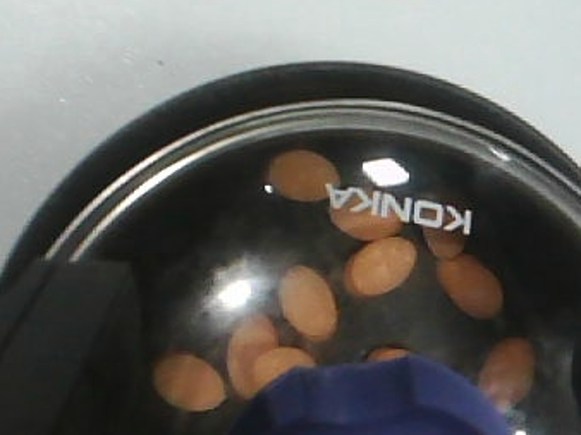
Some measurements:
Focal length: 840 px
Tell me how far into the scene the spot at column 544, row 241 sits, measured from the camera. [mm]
It's 222 mm away.
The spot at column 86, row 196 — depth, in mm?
Somewhere near 206 mm.
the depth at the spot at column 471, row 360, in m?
Approximately 0.284 m.
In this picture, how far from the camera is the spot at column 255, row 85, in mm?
The camera is 204 mm from the spot at column 255, row 85.
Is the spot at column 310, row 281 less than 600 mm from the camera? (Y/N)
Y
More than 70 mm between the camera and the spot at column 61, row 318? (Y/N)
Y
